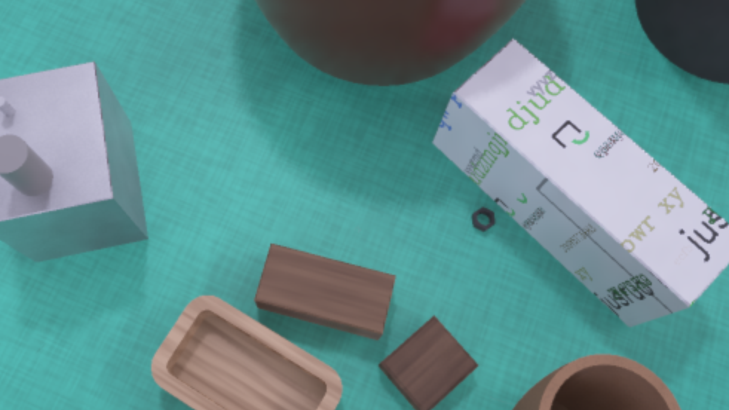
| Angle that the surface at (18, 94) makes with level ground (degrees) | 0 |
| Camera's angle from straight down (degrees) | 18 |
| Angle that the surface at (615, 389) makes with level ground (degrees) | 84 |
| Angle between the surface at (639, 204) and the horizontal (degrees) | 0 |
